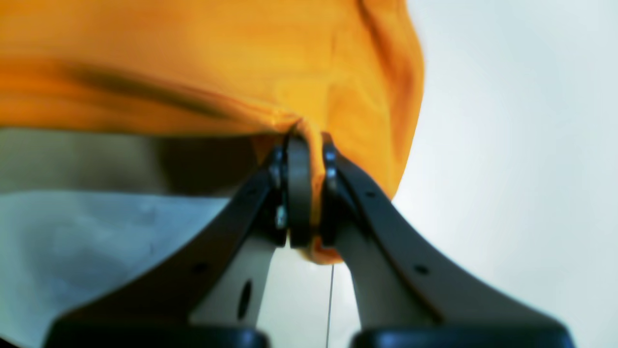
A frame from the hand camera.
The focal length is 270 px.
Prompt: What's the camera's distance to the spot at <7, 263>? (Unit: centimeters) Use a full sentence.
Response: From the viewpoint of this photo, the spot at <7, 263> is 19.6 cm away.

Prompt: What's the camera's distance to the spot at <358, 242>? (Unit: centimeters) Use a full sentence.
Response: From the viewpoint of this photo, the spot at <358, 242> is 7.7 cm away.

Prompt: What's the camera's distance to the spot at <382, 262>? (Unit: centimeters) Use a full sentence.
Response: From the viewpoint of this photo, the spot at <382, 262> is 6.1 cm away.

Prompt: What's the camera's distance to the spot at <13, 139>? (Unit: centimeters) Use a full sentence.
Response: From the viewpoint of this photo, the spot at <13, 139> is 17.2 cm away.

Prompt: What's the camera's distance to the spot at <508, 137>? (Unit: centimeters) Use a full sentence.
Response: From the viewpoint of this photo, the spot at <508, 137> is 22.1 cm away.

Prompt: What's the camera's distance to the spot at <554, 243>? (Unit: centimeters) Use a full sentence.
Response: From the viewpoint of this photo, the spot at <554, 243> is 22.2 cm away.

